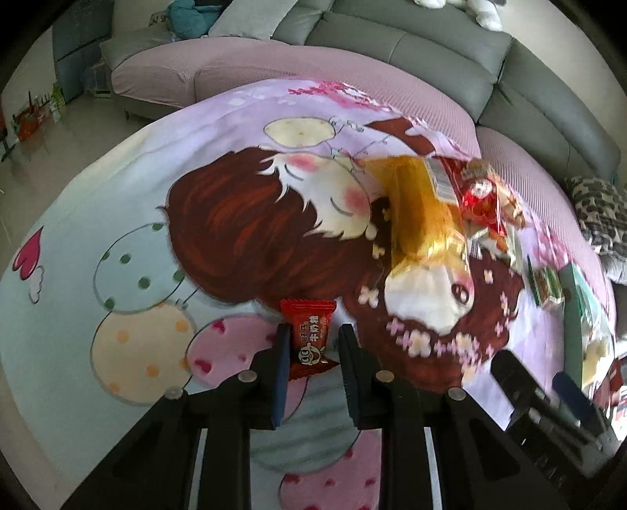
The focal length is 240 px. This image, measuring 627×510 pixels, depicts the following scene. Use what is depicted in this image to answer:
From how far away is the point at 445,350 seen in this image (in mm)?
135

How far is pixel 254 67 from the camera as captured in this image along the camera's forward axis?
1.372ft

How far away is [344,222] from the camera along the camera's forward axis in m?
0.166

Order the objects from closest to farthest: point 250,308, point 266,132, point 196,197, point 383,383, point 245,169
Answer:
point 383,383 < point 250,308 < point 196,197 < point 245,169 < point 266,132

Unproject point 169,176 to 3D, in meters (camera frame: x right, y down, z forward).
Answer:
(-0.108, -0.071, 0.149)

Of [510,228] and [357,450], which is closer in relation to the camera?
[357,450]

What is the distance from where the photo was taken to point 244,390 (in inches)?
2.61

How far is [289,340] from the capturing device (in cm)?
10.6

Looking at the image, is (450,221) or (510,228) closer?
(450,221)

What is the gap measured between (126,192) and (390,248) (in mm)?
204

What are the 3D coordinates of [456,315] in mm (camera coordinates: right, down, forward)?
(105, 32, 150)

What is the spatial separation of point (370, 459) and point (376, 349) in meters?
0.064

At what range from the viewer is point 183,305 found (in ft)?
0.366

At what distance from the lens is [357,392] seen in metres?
0.071

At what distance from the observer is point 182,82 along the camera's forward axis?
19.09 inches

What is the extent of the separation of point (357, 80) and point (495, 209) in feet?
1.427

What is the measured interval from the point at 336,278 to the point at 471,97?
0.988 metres

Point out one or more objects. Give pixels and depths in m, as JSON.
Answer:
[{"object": "cartoon blanket", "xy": [220, 235], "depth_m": 0.135}, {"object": "small red candy packet", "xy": [311, 337], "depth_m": 0.113}]
